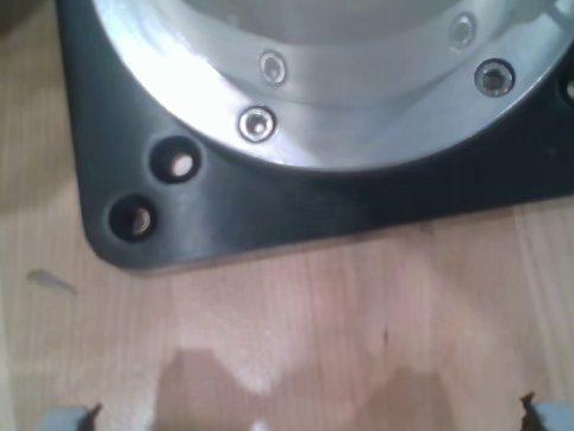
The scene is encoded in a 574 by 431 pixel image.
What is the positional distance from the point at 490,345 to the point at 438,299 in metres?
0.02

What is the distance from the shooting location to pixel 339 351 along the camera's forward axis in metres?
0.17

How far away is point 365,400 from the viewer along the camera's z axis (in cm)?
16.9

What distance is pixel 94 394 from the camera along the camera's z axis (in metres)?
0.18

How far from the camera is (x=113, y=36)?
17.2 centimetres

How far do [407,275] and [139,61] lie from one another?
8.0 centimetres

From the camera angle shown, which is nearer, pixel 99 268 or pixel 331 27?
pixel 331 27

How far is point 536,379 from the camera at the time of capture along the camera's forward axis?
16.4 centimetres

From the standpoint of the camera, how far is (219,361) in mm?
175

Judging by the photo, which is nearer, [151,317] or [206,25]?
[206,25]

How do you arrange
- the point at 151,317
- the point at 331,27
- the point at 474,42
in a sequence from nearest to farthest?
1. the point at 331,27
2. the point at 474,42
3. the point at 151,317

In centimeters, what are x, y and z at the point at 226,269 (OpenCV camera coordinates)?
(-1.5, 1.3, 17.8)

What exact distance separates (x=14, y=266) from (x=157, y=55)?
64 mm

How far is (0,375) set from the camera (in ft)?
0.60

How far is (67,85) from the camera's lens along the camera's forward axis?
0.602 feet

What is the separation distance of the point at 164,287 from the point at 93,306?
0.060 feet

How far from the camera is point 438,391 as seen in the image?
16.7 centimetres

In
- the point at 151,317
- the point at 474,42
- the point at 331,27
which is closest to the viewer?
the point at 331,27

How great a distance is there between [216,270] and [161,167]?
0.03 m

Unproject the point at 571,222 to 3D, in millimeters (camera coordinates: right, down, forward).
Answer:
(67, 2, 168)

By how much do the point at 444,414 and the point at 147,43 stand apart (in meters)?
0.11

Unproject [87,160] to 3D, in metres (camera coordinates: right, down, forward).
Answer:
(-0.048, -0.013, 0.180)

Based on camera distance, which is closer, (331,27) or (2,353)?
(331,27)
